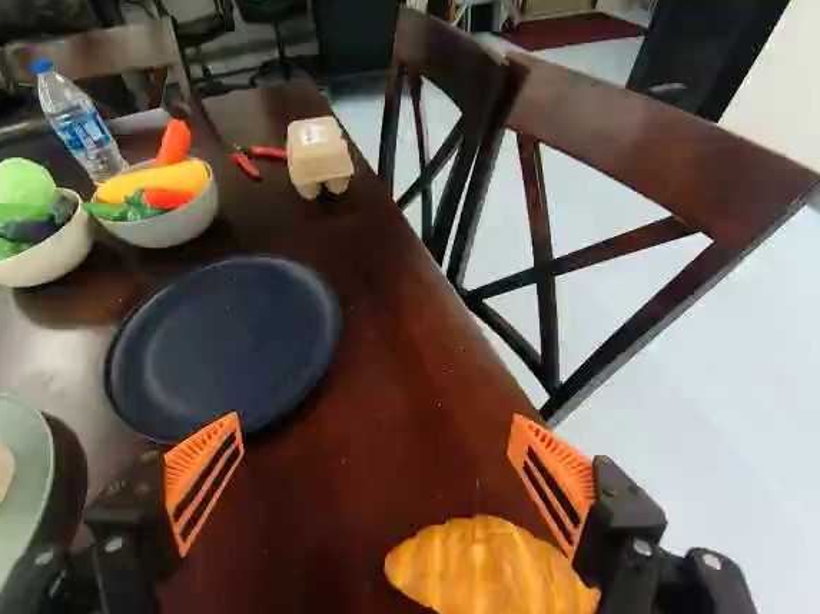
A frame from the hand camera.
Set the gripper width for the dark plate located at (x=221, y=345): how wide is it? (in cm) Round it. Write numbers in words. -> Twenty-five centimetres
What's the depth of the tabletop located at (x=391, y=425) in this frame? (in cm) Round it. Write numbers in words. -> Thirty-two centimetres
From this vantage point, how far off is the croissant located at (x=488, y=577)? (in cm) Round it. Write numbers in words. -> Twenty-one centimetres
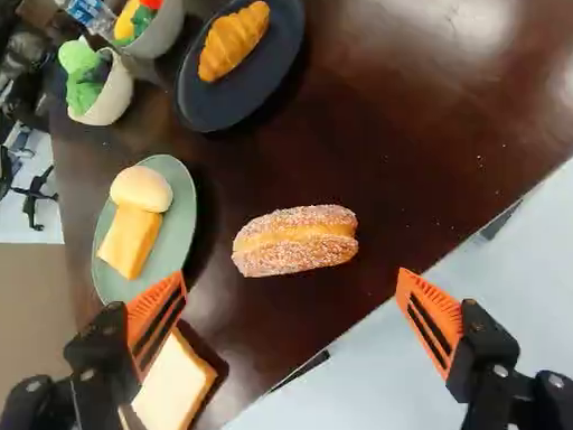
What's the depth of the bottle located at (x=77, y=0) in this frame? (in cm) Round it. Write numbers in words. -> Fifty-one centimetres
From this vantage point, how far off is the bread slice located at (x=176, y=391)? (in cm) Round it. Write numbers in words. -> Thirty centimetres
